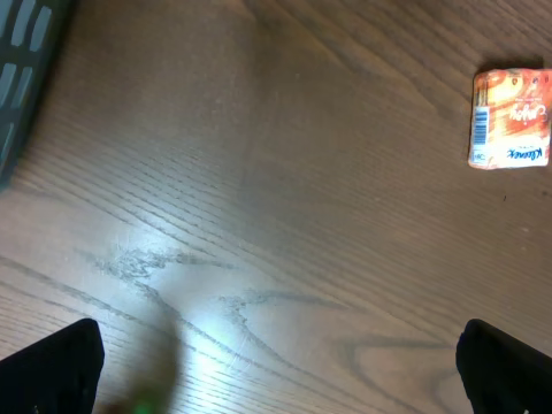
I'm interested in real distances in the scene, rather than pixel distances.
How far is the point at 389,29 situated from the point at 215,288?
0.809 feet

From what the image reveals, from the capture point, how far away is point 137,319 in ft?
1.020

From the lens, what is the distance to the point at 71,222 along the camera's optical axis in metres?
0.288

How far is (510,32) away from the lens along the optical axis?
293mm

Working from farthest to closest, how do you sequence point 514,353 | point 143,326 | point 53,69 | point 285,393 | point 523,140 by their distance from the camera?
point 285,393 → point 143,326 → point 523,140 → point 53,69 → point 514,353

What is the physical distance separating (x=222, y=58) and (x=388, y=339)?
0.281 metres

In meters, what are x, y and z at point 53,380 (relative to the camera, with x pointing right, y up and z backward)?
(-0.048, -0.037, -0.080)

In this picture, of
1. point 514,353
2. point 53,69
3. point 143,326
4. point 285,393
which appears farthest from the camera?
point 285,393

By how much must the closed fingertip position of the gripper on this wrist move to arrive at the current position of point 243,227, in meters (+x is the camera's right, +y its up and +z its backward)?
(-0.026, 0.018, -0.209)

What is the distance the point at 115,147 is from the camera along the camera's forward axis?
27.9 centimetres

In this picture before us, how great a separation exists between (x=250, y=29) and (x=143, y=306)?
0.234m

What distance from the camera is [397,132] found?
0.986 ft

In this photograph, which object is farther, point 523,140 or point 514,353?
point 523,140

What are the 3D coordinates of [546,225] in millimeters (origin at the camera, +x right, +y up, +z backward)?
(247, -17, -335)

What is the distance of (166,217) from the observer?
0.295 m

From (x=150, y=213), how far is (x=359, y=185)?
16.9 centimetres

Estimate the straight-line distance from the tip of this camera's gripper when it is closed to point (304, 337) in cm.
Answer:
25.3

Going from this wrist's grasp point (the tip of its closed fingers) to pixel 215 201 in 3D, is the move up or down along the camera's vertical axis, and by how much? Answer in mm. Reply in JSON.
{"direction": "up", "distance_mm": 38}

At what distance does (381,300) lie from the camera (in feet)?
1.093

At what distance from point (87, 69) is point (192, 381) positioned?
0.267m

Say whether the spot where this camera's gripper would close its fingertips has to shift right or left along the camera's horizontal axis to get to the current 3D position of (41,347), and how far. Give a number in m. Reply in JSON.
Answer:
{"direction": "left", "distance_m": 0.049}

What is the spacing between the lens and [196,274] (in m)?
0.308

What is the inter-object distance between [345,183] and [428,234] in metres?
0.089

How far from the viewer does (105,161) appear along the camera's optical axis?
11.05 inches

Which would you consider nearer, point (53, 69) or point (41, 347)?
point (41, 347)

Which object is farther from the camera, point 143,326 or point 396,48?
point 143,326

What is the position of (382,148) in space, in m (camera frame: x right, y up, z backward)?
(0.086, 0.047, -0.302)
